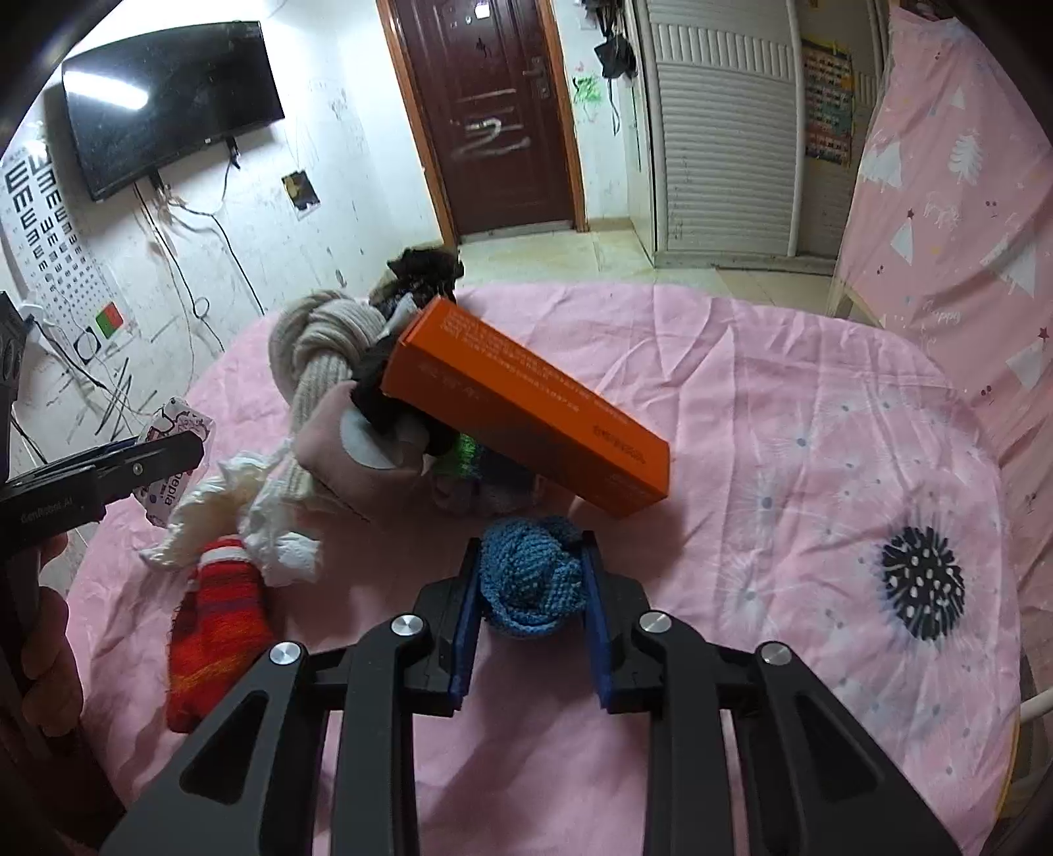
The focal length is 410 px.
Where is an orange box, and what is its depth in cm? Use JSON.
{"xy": [451, 367], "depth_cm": 9.9}
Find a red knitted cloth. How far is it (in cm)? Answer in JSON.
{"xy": [221, 631], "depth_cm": 9.8}
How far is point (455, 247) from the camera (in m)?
2.320
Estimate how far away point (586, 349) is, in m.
0.198
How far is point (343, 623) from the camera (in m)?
0.125
